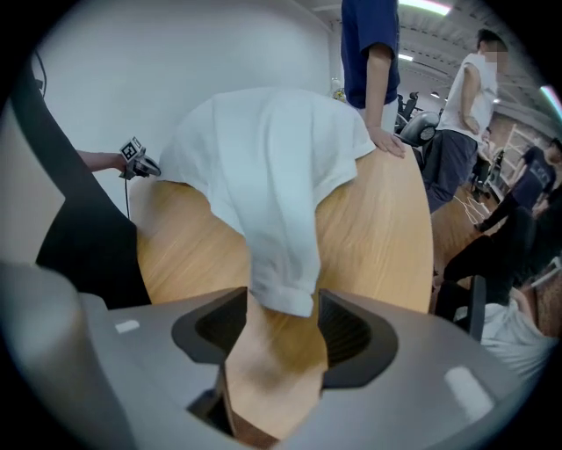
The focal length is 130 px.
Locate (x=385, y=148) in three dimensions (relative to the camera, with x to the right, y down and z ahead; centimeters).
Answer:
(33.7, -23.7, 32.2)

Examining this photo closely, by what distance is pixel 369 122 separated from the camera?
0.361 metres

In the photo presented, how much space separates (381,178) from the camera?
24.0cm

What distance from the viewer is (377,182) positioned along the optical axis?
23.3 cm

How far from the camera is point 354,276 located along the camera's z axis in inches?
5.50

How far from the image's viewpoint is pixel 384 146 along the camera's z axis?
32.8cm

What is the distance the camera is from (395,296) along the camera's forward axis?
11.7 cm

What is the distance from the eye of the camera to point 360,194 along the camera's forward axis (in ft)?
0.705

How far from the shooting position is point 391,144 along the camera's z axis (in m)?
0.323

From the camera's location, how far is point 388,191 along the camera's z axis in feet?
0.710

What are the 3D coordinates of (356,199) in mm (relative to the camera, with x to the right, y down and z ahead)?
(131, -40, 208)
